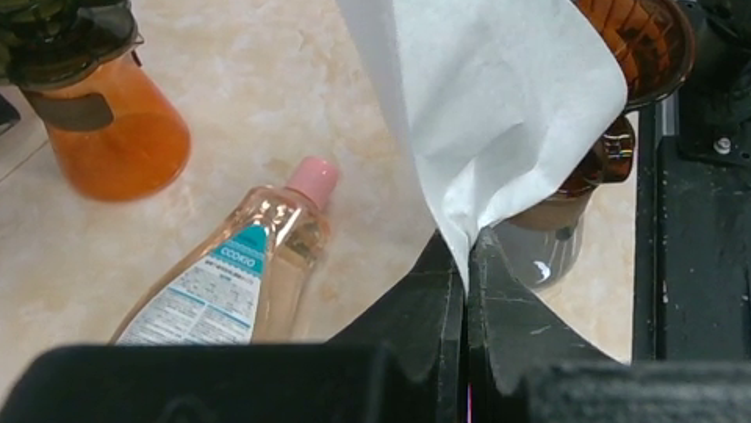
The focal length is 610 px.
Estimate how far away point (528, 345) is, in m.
0.077
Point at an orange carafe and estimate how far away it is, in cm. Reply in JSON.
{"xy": [118, 137], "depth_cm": 40.0}
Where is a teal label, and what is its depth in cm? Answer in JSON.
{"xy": [243, 251], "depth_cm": 36.9}
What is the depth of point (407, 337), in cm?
8.1
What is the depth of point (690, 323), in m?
0.420
